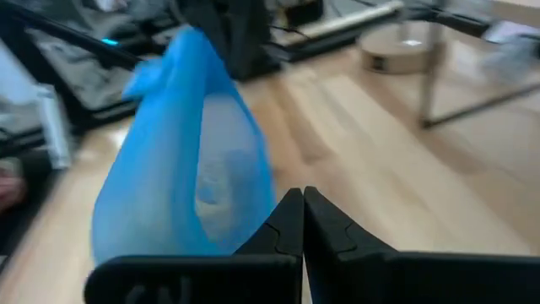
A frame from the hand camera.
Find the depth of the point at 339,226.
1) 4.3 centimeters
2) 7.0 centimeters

2

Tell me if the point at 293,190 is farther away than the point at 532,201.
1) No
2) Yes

1

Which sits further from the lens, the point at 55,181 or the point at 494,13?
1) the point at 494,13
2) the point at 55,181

2

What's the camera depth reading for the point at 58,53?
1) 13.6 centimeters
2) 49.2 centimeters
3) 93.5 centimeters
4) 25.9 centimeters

2

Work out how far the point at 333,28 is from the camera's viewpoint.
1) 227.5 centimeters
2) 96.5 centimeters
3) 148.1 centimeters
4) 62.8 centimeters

4

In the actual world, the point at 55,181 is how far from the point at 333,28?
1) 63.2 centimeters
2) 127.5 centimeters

1

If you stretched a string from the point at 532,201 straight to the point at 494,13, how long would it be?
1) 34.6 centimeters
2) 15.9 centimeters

2

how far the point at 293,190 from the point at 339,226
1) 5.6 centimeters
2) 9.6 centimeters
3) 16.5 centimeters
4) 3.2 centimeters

4

